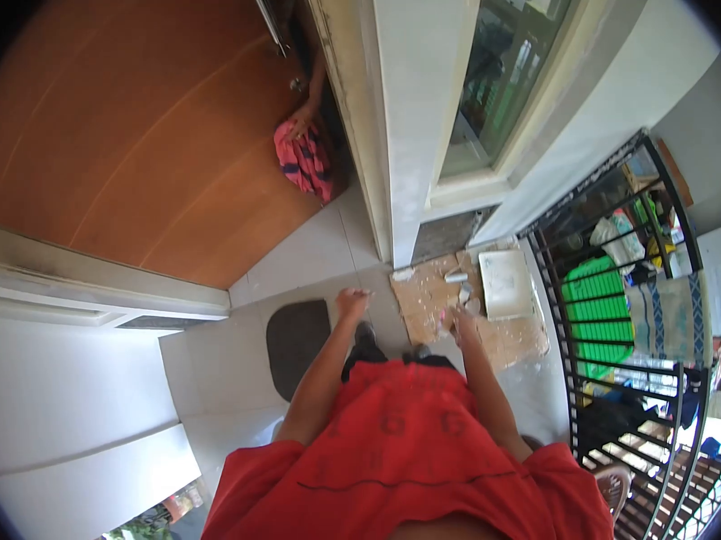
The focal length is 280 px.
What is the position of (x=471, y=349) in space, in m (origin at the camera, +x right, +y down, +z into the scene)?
(0.230, 0.164, 0.527)

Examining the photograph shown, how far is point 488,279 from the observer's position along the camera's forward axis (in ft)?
4.320

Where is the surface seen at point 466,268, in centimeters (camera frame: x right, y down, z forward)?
(53.9, -1.3, 134.7)

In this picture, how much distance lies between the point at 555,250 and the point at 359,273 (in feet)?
4.116

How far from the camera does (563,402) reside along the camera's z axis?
46.49 inches

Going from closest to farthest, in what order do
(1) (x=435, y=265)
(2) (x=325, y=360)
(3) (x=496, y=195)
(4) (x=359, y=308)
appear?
(2) (x=325, y=360), (4) (x=359, y=308), (3) (x=496, y=195), (1) (x=435, y=265)

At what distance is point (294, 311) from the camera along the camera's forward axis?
4.600ft

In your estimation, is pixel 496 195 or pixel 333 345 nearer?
pixel 333 345

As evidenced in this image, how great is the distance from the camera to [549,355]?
1205 mm

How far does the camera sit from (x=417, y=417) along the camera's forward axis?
31.3cm

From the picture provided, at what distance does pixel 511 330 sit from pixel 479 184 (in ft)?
2.944

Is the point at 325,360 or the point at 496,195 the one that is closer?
the point at 325,360

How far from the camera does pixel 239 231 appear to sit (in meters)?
1.144

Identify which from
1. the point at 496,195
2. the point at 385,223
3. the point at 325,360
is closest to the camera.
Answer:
the point at 325,360

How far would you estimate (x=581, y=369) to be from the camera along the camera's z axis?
3.771 ft

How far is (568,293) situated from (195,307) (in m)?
1.993

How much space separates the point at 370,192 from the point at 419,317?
2.852 ft

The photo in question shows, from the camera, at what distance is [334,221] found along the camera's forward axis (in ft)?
4.711

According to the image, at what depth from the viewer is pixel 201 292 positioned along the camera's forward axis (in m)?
1.343

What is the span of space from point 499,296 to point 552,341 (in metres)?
0.439

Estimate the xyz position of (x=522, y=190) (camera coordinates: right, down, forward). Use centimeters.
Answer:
(51.4, -26.0, 75.1)

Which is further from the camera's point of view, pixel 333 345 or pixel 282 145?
pixel 282 145

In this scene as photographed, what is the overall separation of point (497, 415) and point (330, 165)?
1.028 meters
